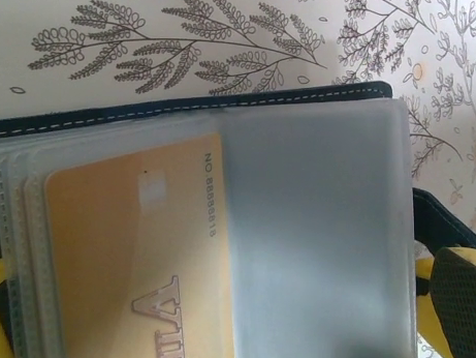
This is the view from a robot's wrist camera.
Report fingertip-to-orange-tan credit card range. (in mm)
Around 29 mm.
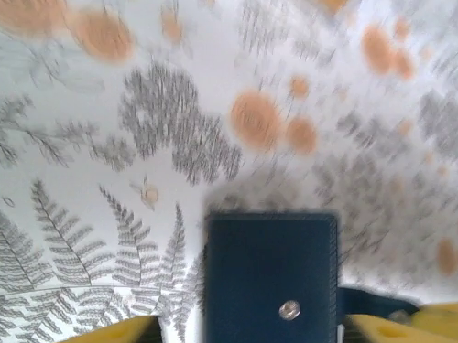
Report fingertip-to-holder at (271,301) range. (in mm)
Around 99 mm.
